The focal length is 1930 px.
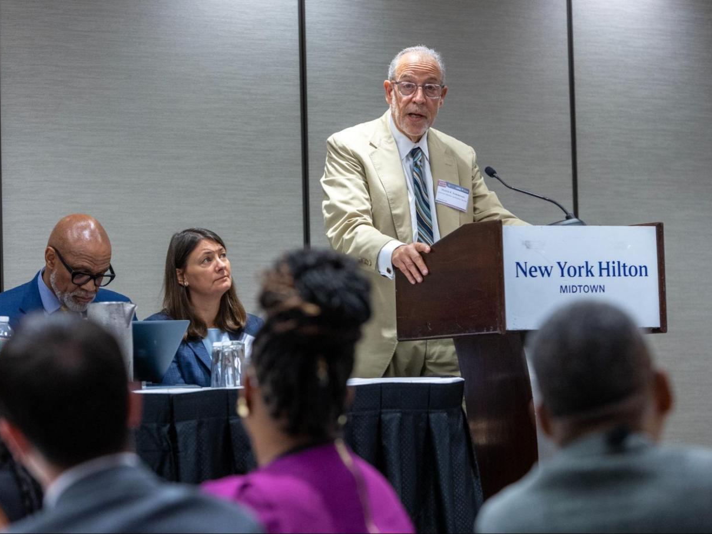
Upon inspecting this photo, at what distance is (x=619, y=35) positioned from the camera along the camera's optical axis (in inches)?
401

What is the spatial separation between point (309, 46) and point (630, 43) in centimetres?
191

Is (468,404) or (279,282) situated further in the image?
(468,404)

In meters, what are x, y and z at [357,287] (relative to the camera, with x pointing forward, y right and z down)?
(2.75, 0.00, 0.03)

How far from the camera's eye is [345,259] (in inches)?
111

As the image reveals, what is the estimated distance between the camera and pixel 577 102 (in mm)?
10017

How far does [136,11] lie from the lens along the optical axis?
29.1ft

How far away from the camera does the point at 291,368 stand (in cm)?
263

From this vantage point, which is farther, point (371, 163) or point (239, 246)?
point (239, 246)

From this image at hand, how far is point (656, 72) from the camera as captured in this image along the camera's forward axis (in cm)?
1029

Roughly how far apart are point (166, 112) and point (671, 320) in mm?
3035

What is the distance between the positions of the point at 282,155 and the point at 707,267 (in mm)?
2562

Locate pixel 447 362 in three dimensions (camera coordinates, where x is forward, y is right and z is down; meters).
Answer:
(6.73, 0.32, 0.33)

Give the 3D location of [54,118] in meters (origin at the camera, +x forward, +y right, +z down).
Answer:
(8.57, -1.34, -0.66)

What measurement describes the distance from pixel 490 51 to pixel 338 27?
2.84 ft

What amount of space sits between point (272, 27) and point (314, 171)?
721mm

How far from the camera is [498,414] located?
19.8 ft

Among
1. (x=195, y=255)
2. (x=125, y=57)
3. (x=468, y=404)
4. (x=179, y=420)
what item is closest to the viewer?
(x=179, y=420)

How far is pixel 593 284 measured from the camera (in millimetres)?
5462

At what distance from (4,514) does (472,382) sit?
3.04m

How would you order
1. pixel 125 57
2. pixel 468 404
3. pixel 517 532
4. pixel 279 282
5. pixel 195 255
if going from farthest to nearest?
1. pixel 125 57
2. pixel 195 255
3. pixel 468 404
4. pixel 279 282
5. pixel 517 532

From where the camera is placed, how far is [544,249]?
212 inches

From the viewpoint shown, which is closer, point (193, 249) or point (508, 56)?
point (193, 249)
